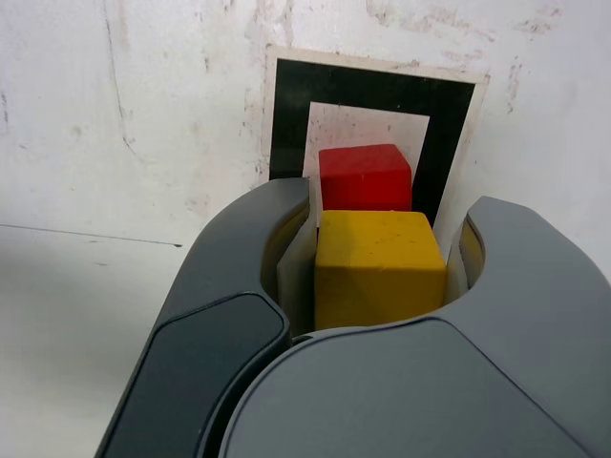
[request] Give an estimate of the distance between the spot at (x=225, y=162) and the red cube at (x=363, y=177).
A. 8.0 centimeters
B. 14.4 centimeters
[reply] A. 8.0 centimeters
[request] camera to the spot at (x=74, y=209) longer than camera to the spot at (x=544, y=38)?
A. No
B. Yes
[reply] B. Yes
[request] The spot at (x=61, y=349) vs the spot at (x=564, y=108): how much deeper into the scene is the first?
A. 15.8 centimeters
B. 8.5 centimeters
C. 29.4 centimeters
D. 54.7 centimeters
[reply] B. 8.5 centimeters
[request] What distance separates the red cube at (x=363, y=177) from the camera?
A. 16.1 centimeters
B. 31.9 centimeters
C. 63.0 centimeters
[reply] A. 16.1 centimeters
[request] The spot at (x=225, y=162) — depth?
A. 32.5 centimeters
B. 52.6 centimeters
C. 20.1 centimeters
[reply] C. 20.1 centimeters
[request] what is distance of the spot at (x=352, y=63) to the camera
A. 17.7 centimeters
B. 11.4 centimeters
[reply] A. 17.7 centimeters
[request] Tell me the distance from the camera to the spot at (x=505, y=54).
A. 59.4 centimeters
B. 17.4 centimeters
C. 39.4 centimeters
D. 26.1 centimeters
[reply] B. 17.4 centimeters
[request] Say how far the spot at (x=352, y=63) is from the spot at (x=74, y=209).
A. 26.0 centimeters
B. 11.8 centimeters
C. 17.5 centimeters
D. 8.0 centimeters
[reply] C. 17.5 centimeters
